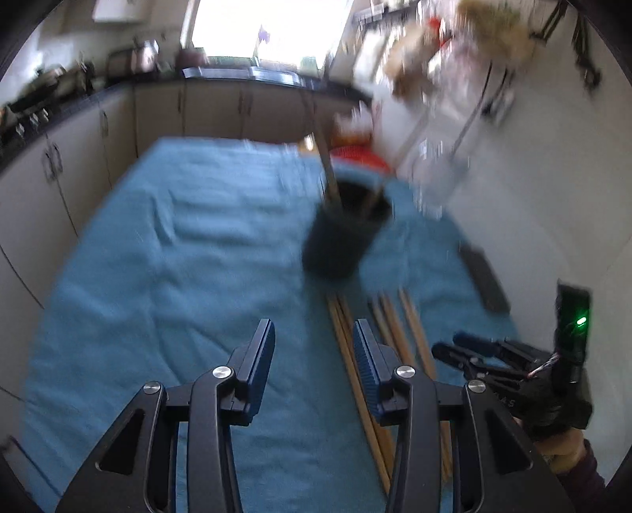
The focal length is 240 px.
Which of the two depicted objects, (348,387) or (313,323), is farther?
(313,323)

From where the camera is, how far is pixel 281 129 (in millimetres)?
1274

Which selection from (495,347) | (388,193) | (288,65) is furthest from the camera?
(288,65)

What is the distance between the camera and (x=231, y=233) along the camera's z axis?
0.295 metres

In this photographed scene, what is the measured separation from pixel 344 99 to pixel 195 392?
1.496 m

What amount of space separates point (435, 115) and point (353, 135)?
1.665 feet

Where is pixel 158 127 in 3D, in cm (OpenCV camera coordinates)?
(-95.1, -82.9, 108.5)

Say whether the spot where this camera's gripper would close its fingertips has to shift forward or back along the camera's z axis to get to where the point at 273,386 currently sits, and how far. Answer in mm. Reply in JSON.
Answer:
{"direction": "forward", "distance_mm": 58}

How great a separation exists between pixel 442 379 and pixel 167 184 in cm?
47.8

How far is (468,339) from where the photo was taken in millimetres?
224

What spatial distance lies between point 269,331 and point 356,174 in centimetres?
49.2

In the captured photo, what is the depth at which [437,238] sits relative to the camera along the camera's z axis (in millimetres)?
436

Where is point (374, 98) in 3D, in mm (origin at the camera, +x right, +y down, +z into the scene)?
(346, -949, 1141)

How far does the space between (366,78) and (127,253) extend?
159.6cm

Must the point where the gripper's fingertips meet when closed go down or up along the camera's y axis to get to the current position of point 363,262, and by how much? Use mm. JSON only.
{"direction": "up", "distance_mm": 35}

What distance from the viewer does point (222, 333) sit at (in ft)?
0.681

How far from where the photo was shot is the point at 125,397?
13.3 cm

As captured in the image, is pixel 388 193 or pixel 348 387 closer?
pixel 348 387

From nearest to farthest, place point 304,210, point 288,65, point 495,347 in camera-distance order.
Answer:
point 495,347, point 304,210, point 288,65

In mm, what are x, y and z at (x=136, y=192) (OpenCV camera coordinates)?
(-280, -111, 297)

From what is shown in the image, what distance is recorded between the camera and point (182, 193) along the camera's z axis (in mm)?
323

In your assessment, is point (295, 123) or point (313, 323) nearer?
point (313, 323)

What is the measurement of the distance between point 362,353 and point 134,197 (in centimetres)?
38.0

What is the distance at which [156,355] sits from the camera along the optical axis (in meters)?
0.171

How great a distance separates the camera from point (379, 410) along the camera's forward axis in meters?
0.067

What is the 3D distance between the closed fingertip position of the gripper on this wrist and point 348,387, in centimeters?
11.6

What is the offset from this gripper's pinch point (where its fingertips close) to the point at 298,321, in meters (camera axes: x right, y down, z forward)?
(-0.016, 0.024, 0.110)
